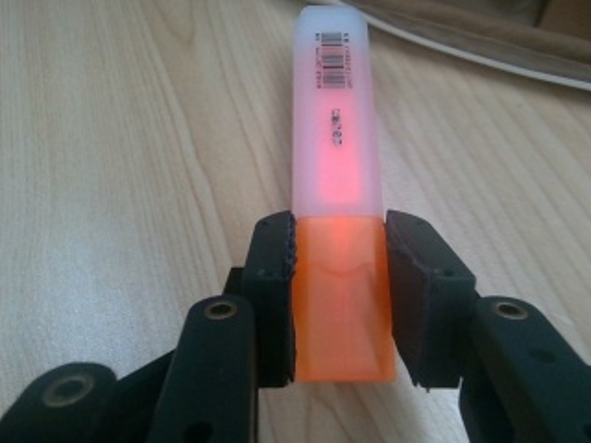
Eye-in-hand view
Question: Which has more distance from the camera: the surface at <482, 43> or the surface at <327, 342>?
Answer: surface at <482, 43>

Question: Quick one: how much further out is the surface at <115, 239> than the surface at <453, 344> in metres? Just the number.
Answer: 0.064

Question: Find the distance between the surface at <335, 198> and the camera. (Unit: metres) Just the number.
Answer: 0.089

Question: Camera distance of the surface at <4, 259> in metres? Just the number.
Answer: 0.133

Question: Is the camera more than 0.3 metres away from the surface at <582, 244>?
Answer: No

